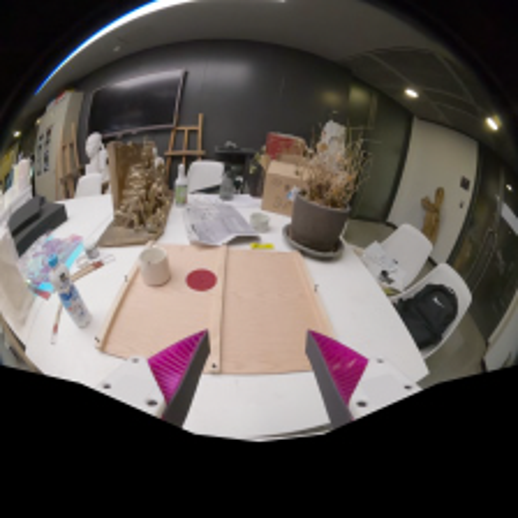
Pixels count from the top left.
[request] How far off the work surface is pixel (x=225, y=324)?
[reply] around 0.0 cm
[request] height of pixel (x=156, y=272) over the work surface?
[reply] around 5.2 cm
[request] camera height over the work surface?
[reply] around 39.9 cm
